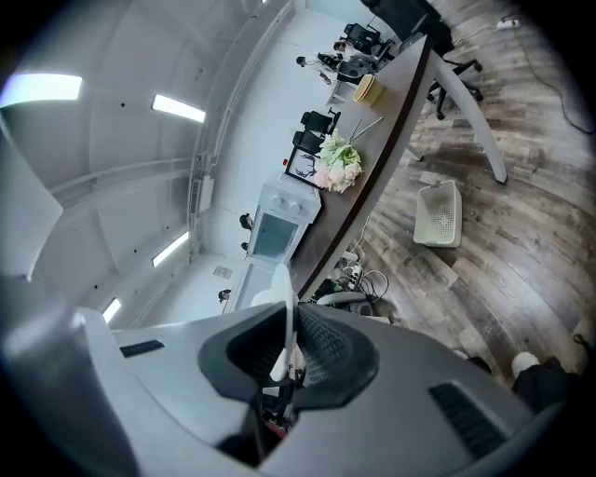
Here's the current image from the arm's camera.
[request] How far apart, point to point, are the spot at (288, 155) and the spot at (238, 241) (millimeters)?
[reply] 3092 millimeters
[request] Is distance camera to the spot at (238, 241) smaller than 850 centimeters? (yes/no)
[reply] yes
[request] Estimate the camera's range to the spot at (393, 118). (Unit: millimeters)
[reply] 243 millimeters
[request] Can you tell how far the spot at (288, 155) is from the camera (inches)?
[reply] 126.7 inches
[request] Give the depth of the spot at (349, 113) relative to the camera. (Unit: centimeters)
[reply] 56.3 centimeters
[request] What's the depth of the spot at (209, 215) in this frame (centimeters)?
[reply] 400.2 centimeters
